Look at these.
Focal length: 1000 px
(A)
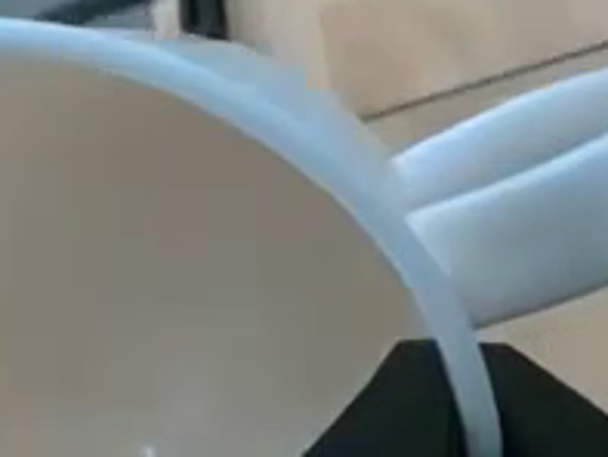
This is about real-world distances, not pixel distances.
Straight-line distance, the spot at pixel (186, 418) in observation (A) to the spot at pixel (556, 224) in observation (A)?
6.1 cm
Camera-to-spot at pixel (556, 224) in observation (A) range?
10.4 cm
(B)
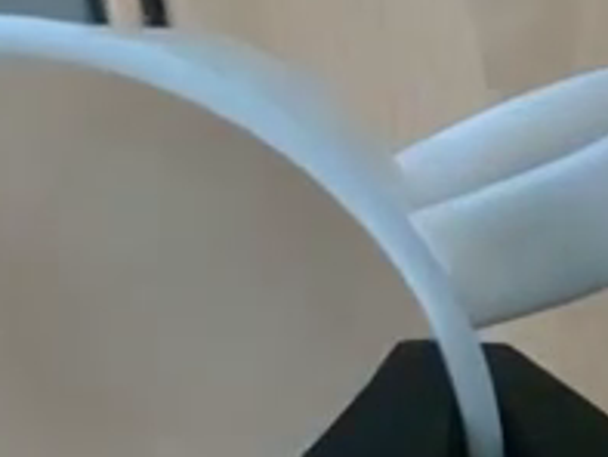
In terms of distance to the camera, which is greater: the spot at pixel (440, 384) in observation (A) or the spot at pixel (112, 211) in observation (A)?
The spot at pixel (112, 211) in observation (A)
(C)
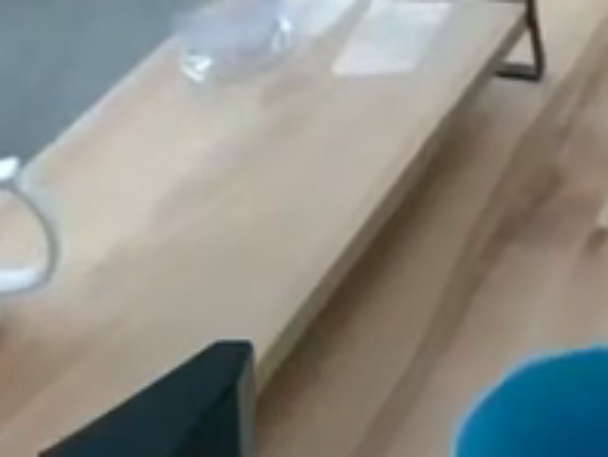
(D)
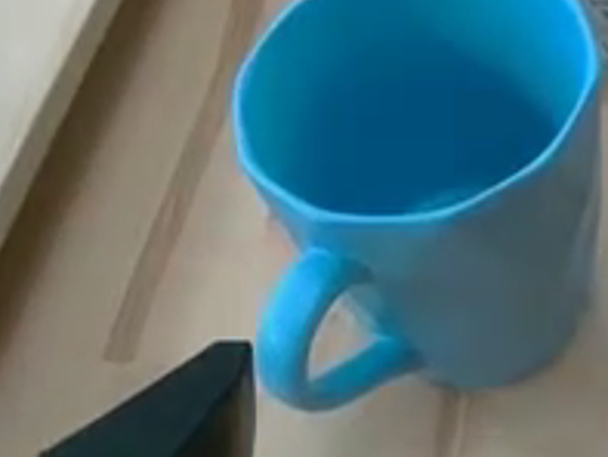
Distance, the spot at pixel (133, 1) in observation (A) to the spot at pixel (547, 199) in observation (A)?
50.5 cm
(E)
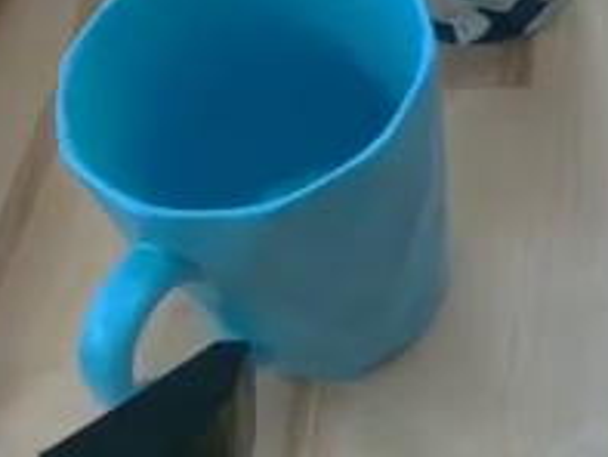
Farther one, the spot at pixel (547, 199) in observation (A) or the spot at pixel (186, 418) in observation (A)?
The spot at pixel (186, 418) in observation (A)
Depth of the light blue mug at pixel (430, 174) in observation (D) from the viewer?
31.1 cm
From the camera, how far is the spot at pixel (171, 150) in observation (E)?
27.1 cm
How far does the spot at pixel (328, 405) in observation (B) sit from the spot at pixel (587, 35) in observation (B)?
17.0 cm
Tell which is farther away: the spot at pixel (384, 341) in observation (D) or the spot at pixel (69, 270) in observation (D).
The spot at pixel (69, 270) in observation (D)
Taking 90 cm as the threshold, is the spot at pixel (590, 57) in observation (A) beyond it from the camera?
Nope
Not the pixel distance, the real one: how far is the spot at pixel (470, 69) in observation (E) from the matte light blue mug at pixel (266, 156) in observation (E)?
8.1 cm
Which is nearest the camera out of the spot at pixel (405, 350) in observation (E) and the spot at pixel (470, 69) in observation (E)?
The spot at pixel (405, 350) in observation (E)
